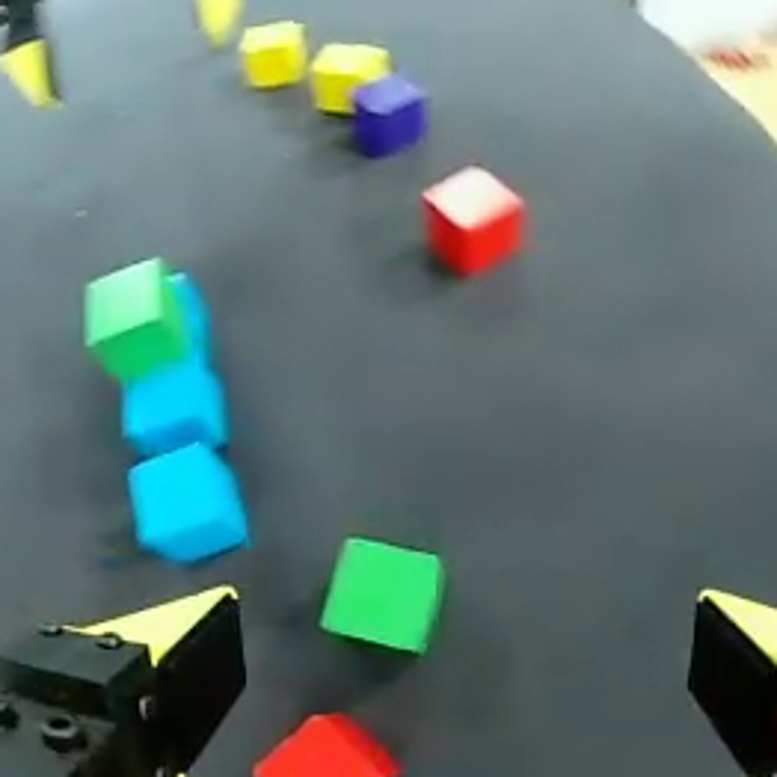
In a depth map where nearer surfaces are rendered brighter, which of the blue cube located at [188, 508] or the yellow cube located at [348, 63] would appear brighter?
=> the blue cube
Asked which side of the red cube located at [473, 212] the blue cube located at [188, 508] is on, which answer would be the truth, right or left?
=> left
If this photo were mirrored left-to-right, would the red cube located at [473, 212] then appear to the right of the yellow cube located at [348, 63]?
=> no
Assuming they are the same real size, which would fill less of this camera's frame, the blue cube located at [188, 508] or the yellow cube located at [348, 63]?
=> the yellow cube
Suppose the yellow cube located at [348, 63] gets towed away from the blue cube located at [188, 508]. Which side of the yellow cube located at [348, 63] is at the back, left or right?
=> left
